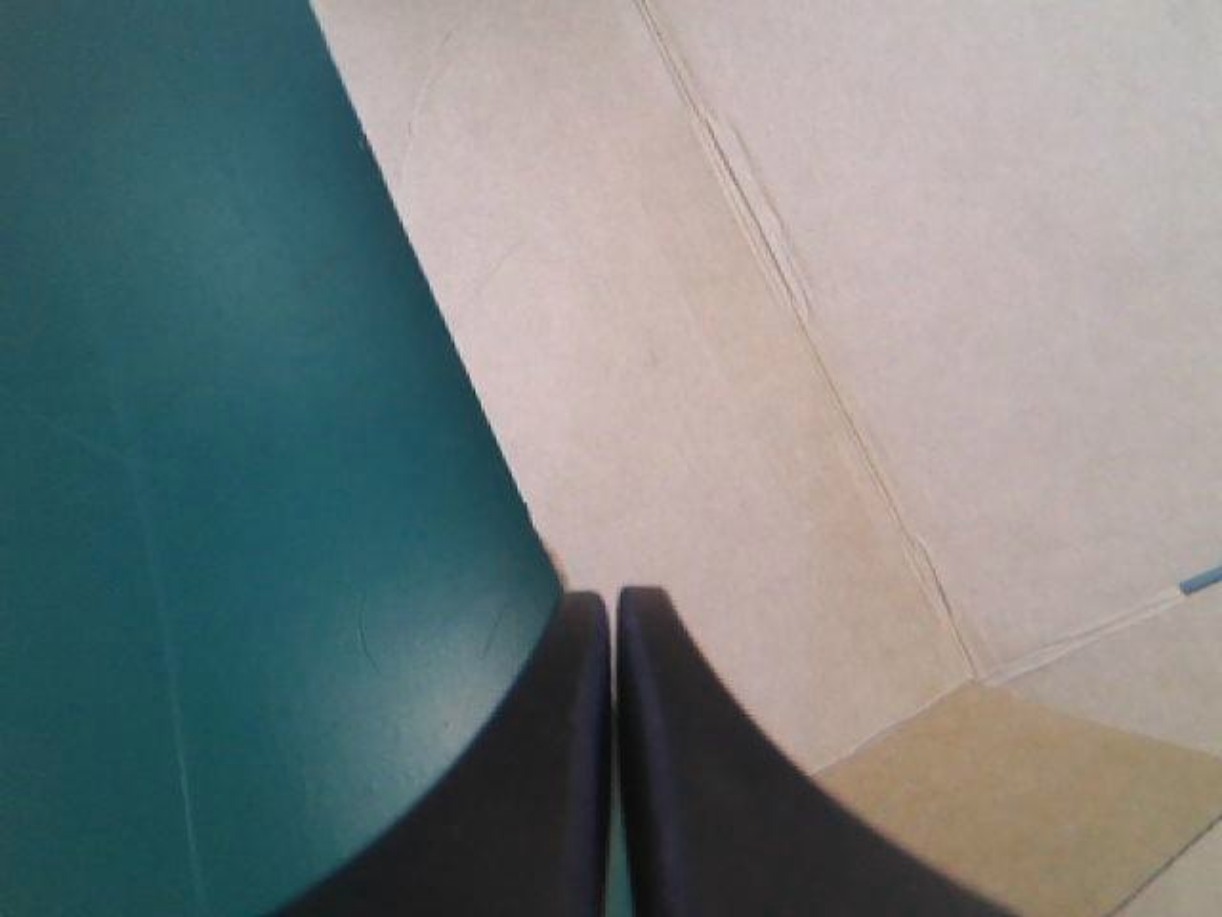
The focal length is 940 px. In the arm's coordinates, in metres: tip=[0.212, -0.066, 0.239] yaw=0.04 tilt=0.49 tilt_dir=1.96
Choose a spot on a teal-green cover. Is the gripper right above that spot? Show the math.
Teal-green cover: at (277, 581)
Spot straight below the gripper: (710, 563)
Error right in the picture ≈ -0.146 m
Error up in the picture ≈ -0.004 m
Picture right, in the arm's axes = (cos(yaw), sin(yaw)) = (cos(0.04), sin(0.04)) = (0.999, 0.040)
Picture up, in the arm's axes = (-sin(yaw), cos(yaw)) = (-0.040, 0.999)
Move = error right × picture right + error up × picture up = -0.146 × (0.999, 0.040) + (-0.004) × (-0.040, 0.999) = (-0.146, -0.010) m
Goal = tip + move = (0.212, -0.066) + (-0.146, -0.010) = (0.066, -0.076) m
Distance to move = √((-0.146)² + (-0.010)²) = 0.146 m
Lined up (within 0.02 m)? 0.146 ≥ 0.02, so no
